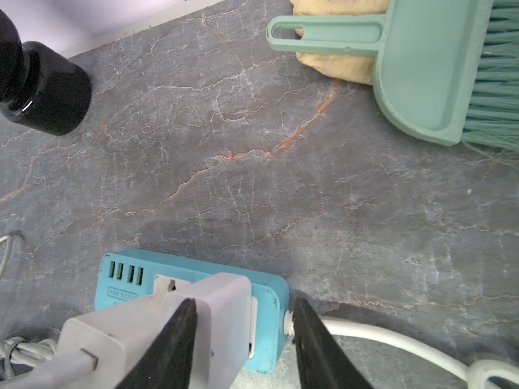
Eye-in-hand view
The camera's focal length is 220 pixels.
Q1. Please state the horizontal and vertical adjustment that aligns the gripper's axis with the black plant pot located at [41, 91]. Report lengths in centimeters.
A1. left 21.8 cm and up 7.3 cm

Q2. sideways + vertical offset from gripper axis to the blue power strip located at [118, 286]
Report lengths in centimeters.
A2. left 10.2 cm and down 5.7 cm

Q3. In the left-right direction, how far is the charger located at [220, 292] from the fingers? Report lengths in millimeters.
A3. left 10 mm

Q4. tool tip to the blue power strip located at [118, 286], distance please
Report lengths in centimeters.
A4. 13.3 cm

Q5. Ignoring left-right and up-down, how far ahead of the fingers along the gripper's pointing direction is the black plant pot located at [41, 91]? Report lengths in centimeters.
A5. 19.0 cm

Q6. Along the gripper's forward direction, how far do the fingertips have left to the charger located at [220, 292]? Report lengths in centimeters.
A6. 0.8 cm

